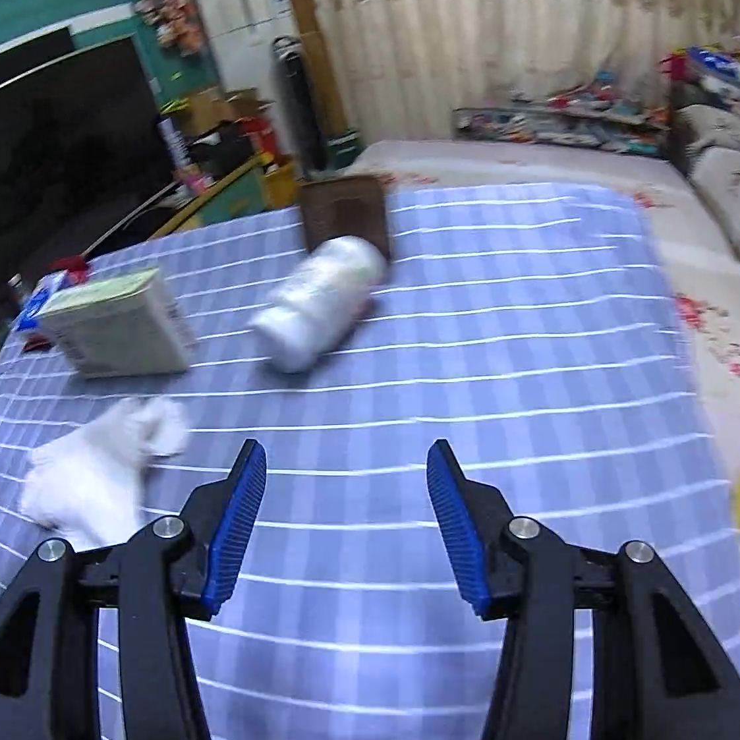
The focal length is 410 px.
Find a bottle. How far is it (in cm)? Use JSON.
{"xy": [324, 295], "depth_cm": 22.7}
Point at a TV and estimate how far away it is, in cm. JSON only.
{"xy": [17, 205], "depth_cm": 106.5}
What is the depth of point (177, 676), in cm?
4.1
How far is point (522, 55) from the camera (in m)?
1.817
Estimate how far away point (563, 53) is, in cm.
168.7
